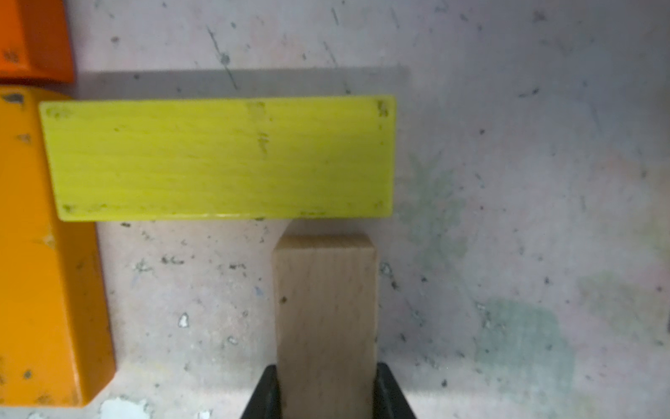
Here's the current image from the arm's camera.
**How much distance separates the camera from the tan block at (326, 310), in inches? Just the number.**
3.0

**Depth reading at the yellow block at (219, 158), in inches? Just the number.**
2.8

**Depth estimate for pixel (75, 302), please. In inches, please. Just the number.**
3.1

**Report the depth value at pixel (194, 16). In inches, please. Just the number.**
3.1

